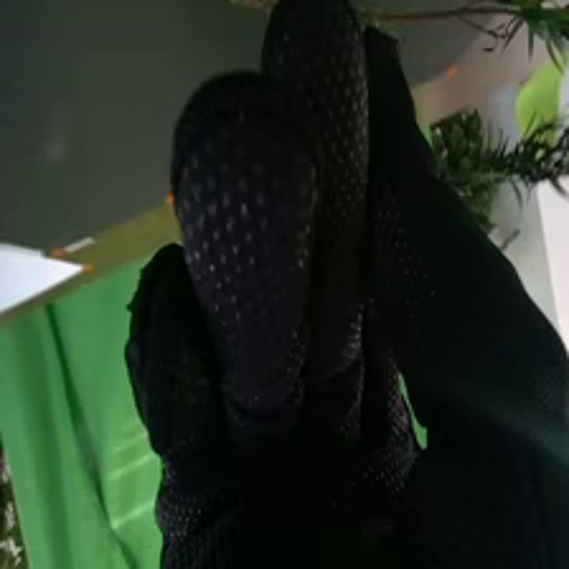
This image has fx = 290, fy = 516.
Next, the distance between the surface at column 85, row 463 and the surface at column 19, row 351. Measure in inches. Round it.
14 inches or so.
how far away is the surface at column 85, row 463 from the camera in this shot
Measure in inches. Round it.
46 inches, roughly.
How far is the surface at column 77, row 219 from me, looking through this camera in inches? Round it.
About 9 inches.
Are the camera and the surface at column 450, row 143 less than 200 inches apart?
Yes.
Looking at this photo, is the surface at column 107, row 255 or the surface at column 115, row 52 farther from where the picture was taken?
Looks like the surface at column 107, row 255.
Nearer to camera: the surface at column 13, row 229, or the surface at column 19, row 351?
Going with the surface at column 13, row 229.
